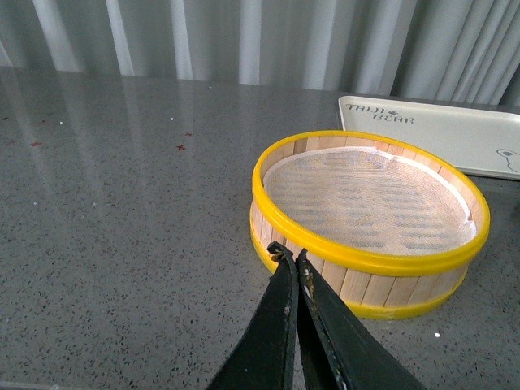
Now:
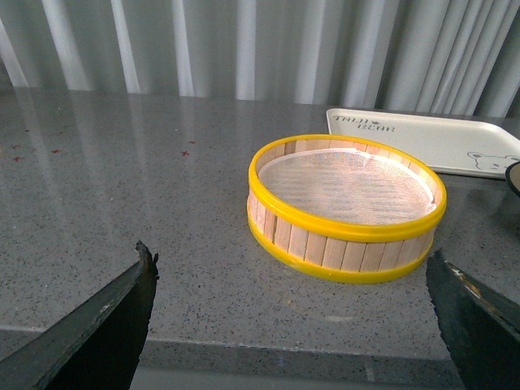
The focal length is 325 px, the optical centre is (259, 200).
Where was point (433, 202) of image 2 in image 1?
[470, 218]
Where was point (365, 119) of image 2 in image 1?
[381, 109]
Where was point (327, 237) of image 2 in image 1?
[347, 268]
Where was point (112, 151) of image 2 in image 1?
[99, 144]
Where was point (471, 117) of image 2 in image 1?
[497, 107]
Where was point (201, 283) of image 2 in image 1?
[194, 318]
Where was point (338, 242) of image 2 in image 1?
[361, 274]
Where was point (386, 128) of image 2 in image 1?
[404, 119]
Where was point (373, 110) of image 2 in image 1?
[389, 97]
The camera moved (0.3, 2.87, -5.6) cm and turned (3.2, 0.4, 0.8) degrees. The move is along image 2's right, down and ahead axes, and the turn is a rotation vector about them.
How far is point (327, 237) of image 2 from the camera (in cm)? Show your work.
Match in image 1: (347, 268)
Lens distortion: small
Corrected for the turn = (347, 268) rotated by (-3.2, -0.4, -0.8) degrees = (347, 286)
Disparity in y = 286 − 237 = 49 px
Pixels from centre = 286 − 200 = 86 px
Depth = (focal length × move down − pixels from centre × move ahead) / disparity = (325 × 2.87 − 86 × (-5.6)) / 49 = (932.75 − (-481.6)) / 49 = 1414.35 / 49 = 28.9 cm
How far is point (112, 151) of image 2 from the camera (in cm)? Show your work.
Match in image 1: (99, 144)
Lens distortion: small
Corrected for the turn = (99, 144) rotated by (-3.2, -0.4, -0.8) degrees = (97, 165)
Disparity in x = 97 − 112 = -15 px
Pixels from centre = 97 − 259 = -162 px
Depth = (focal length × move right − pixels from centre × move ahead) / disparity = (325 × 0.3 − (-162) × (-5.6)) / (-15) = (97.5 − 907.2) / (-15) = -809.7 / (-15) = 54.0 cm
